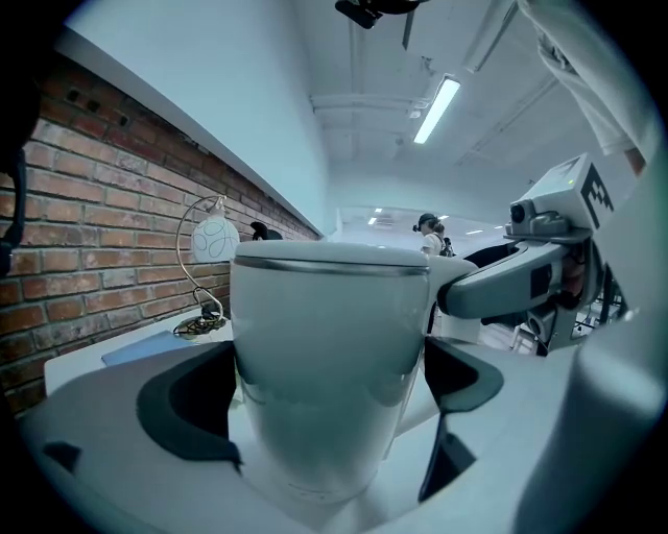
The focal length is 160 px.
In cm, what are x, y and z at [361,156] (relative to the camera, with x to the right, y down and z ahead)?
(55.0, -221.4, 283.8)

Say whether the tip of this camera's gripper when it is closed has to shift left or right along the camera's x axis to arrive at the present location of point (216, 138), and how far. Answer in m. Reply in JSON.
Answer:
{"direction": "left", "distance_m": 0.436}

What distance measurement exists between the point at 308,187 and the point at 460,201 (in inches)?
129.45

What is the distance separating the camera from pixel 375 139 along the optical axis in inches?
88.04

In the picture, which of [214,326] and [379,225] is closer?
[214,326]

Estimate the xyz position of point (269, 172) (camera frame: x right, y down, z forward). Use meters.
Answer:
(-0.391, -0.553, 0.826)

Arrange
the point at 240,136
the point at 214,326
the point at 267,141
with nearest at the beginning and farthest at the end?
the point at 214,326 < the point at 240,136 < the point at 267,141

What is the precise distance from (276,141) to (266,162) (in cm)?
20.9

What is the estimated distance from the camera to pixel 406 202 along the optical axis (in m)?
2.894

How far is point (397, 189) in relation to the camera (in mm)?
2875

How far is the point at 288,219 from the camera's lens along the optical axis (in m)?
1.550

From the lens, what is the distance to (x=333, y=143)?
2.412m

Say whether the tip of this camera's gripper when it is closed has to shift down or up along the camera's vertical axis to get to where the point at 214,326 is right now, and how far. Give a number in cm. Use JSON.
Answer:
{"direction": "down", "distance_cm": 12.8}

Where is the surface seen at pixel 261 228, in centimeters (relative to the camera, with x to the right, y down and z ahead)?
(-37.9, -18.3, 75.8)

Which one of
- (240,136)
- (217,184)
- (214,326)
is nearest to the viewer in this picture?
(214,326)

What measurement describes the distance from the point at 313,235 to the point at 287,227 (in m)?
1.270

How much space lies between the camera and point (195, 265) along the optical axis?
0.525 m

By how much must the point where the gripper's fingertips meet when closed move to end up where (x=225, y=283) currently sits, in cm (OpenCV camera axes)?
(-57.3, 4.5, 60.8)

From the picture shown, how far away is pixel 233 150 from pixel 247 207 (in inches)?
15.47

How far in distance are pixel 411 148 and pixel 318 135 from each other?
1.948 m

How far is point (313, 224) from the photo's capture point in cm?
211.2

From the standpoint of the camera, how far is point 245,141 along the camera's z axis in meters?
0.556

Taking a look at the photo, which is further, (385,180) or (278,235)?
(385,180)

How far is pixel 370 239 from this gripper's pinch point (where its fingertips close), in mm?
4768

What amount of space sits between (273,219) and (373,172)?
2.563 metres

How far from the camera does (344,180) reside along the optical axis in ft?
9.661

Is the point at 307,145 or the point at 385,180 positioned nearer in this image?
the point at 307,145
